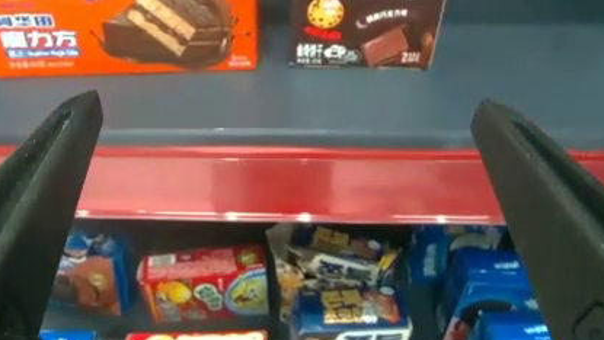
Operator: Seen from the camera, which is farther off, pixel <504, 307> or pixel <432, 288>?
Robot: pixel <432, 288>
Operator: distance camera pixel <342, 300>
Give it in centimetres.
Robot: approximately 50.6 cm
Operator: Distance, pixel <531, 255> to pixel <374, 55> (centimetres)?
Robot: approximately 24.8 cm
Operator: Okay, how far behind pixel <558, 244> does pixel <374, 55> sit (centimetres)?
Robot: approximately 23.7 cm
Operator: Would pixel <386, 270> be more than 120 cm from the camera in this shot?
Robot: nope
Operator: What distance is pixel <531, 255> from the camera at (centimetres)?
Robot: approximately 10.7 cm
